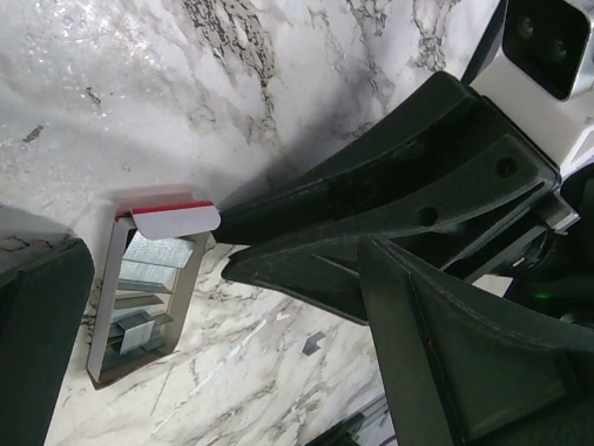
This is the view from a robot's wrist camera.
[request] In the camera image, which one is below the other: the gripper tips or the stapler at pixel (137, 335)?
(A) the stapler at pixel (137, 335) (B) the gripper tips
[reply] (A)
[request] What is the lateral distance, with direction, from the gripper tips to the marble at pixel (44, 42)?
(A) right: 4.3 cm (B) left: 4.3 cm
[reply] (B)
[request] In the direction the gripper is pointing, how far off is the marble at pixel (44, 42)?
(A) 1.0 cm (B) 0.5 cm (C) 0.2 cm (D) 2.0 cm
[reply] (D)
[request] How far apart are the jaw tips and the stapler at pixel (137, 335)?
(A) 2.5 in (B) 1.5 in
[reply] (A)
